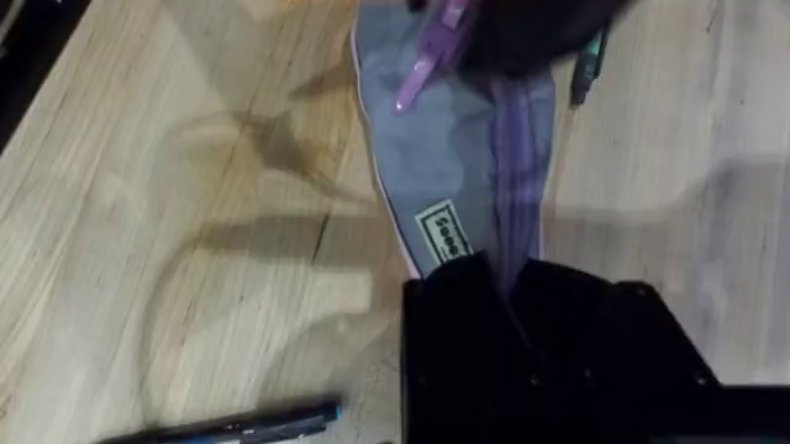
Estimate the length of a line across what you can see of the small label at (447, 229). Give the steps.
Actual size ≈ 1.8 cm
Edge pixels: (425, 240), (461, 224)
Apparent size = √((461 − 425)² + (240 − 224)²) = 39 px
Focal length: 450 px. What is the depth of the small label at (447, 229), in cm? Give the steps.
Depth = focal length × actual size / apparent size = 450 × 1.8 / 39 = 20.8 cm
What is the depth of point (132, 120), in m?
0.272
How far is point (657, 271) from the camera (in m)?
0.280
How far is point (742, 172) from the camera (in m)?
0.295
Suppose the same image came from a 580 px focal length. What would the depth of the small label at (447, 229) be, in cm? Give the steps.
Depth = focal length × actual size / apparent size = 580 × 1.8 / 39 = 26.8 cm
